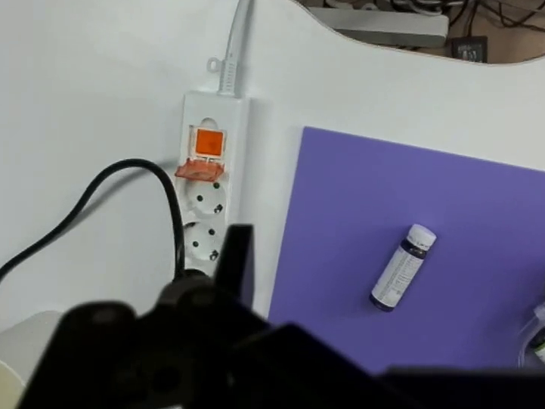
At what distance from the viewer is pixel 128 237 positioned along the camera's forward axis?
530 mm

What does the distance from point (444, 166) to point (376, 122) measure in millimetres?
69

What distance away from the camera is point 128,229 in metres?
0.53

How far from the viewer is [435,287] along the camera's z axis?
487mm

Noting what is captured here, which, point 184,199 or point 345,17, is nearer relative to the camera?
point 184,199

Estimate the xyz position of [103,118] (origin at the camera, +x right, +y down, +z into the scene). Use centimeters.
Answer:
(-15.2, -7.8, 50.7)

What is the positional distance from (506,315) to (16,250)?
463 mm

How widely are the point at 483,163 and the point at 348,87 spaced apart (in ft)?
0.43

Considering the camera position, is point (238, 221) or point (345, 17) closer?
point (238, 221)

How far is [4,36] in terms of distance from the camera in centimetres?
50.6

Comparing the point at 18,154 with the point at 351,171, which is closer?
the point at 351,171

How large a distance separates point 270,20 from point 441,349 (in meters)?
0.33

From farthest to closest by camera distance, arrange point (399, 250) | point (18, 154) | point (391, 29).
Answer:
point (391, 29), point (18, 154), point (399, 250)

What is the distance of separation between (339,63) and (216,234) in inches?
7.13

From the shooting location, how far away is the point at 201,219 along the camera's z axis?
48.8 centimetres

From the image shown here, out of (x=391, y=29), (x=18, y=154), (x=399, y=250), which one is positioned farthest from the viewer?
(x=391, y=29)

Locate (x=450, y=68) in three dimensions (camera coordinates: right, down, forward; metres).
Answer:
(0.146, -0.111, 0.443)

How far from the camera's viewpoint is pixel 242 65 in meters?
0.47

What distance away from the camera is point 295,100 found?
47.3 cm

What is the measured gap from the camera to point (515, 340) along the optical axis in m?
0.49

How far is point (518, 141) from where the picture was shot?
0.45 meters

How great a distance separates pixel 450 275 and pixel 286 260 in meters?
0.15

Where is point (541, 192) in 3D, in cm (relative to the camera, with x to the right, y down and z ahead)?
(22.4, -1.0, 45.2)
